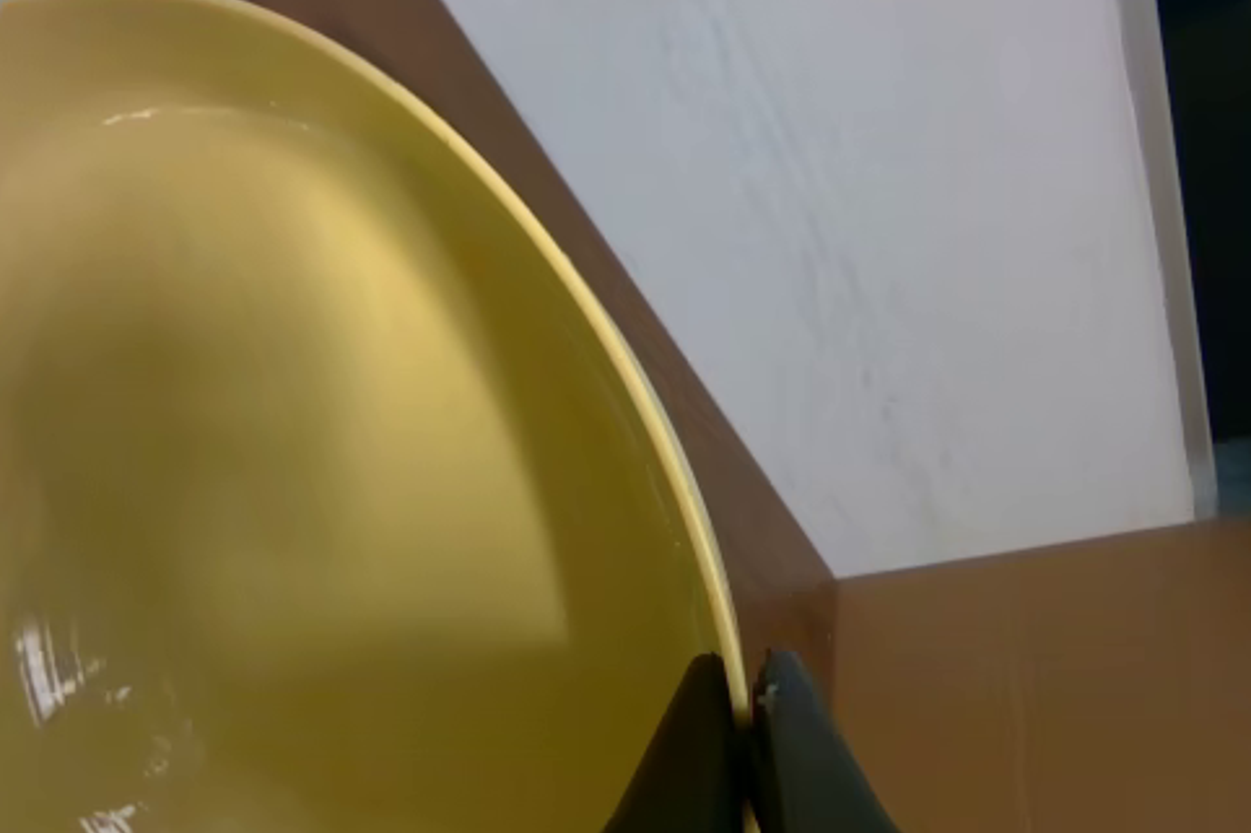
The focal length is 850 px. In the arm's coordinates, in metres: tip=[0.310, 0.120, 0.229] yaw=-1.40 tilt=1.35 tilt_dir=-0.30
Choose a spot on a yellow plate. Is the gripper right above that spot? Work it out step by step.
Yellow plate: pixel (310, 577)
Where the gripper would land: (116, 797)
Offset right in the picture ≈ -0.009 m (measured parallel to the ground, though from here the point appears right of the landing spot)
Offset up in the picture ≈ 0.027 m
Picture right, in the arm's axes = (cos(yaw), sin(yaw)) = (cos(-1.40), sin(-1.40)) = (0.170, -0.985)
Picture up, in the arm's axes = (-sin(yaw), cos(yaw)) = (0.985, 0.170)
Move = offset right × picture right + offset up × picture up = -0.009 × (0.170, -0.985) + 0.027 × (0.985, 0.170) = (0.025, 0.013) m
Goal = tip + move = (0.310, 0.120) + (0.025, 0.013) = (0.335, 0.133) m
Distance to move = √(0.025² + 0.013²) = 0.028 m
Lined up (within 0.02 m)? 0.028 ≥ 0.02, so no
